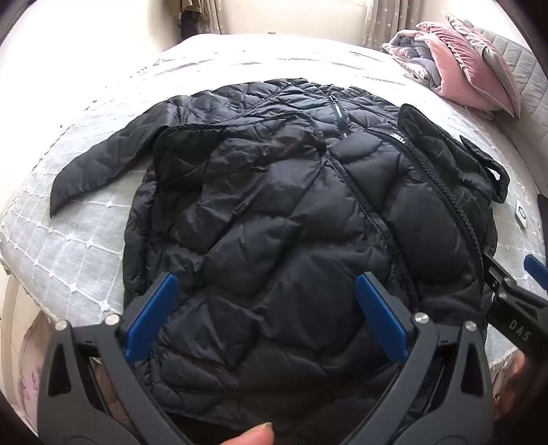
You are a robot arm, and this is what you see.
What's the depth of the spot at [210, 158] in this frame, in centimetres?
21.8

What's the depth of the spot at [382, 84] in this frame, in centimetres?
51.8

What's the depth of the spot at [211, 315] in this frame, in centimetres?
14.6

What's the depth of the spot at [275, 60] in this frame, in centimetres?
54.6

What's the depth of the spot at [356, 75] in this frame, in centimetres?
52.9

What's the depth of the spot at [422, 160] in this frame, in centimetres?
13.4

